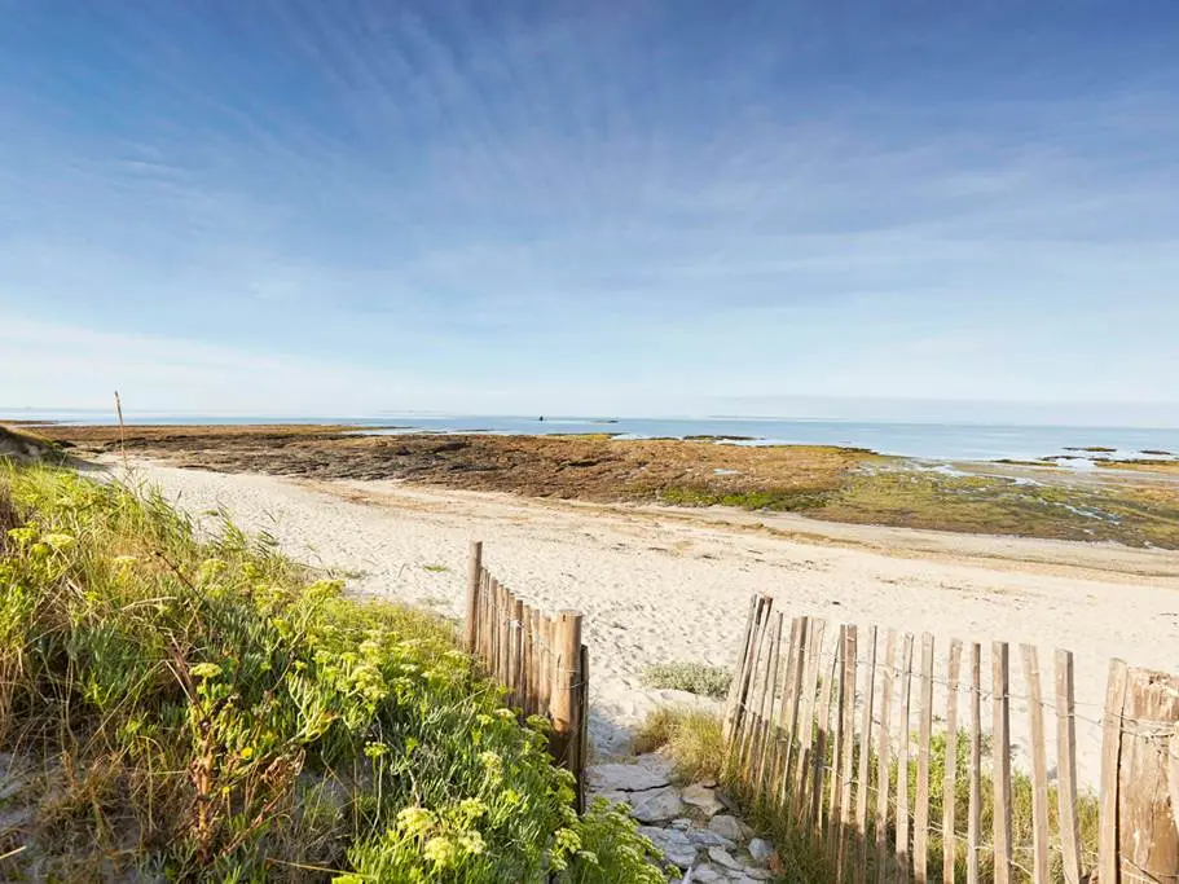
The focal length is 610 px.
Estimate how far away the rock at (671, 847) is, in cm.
375.6
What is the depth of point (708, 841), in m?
3.863
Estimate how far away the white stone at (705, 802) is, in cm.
427.3
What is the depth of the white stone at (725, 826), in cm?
400.8
